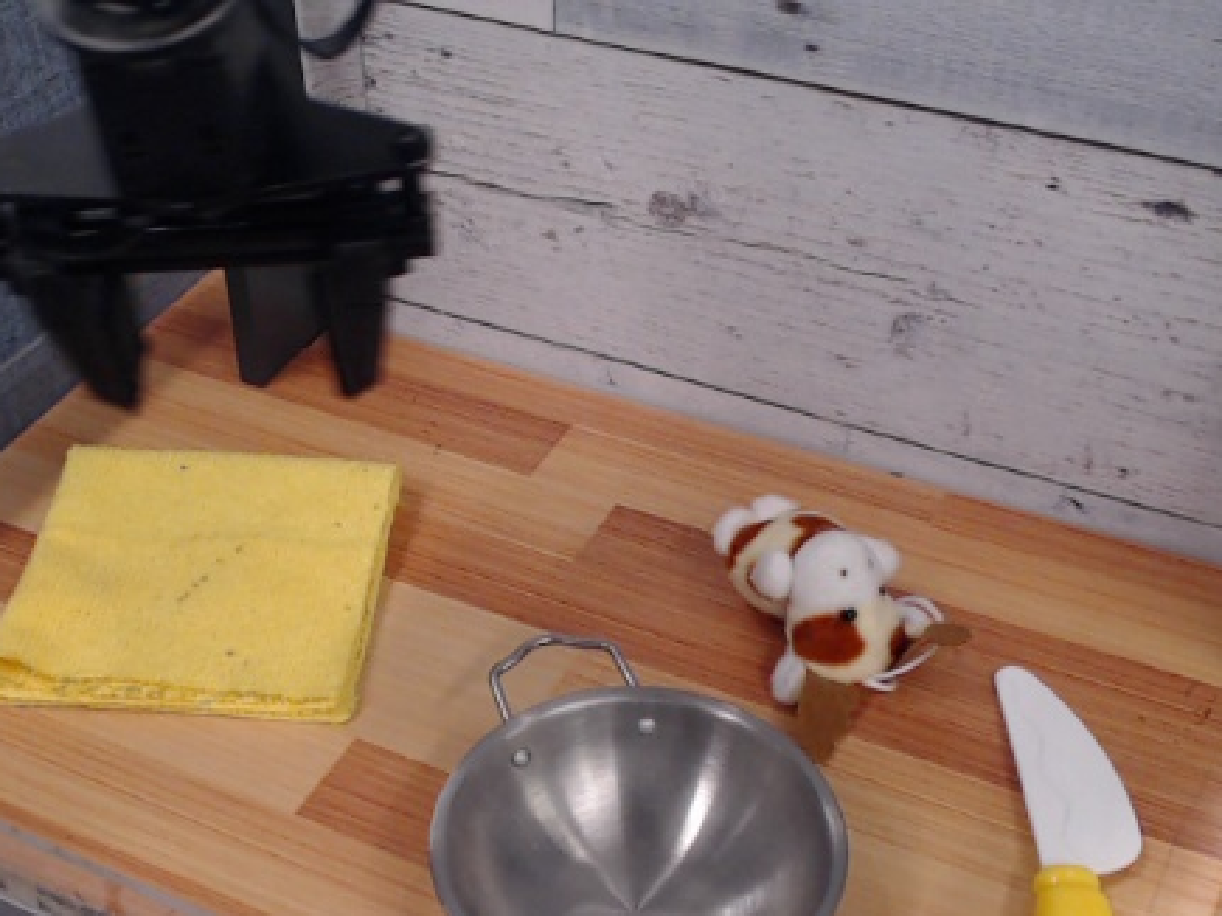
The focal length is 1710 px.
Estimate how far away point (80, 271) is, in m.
0.375
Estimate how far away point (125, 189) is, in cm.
35.9
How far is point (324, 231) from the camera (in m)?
0.380
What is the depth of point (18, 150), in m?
0.369
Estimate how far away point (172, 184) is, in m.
0.358
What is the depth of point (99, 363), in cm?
40.1
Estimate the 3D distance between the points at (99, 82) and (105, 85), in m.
0.001
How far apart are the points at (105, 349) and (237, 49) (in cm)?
7.9
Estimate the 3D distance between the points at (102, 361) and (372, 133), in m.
0.085
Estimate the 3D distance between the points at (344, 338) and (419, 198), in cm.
3.7
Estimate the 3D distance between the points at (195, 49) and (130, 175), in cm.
4.1
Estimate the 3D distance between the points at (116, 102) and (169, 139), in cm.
1.3
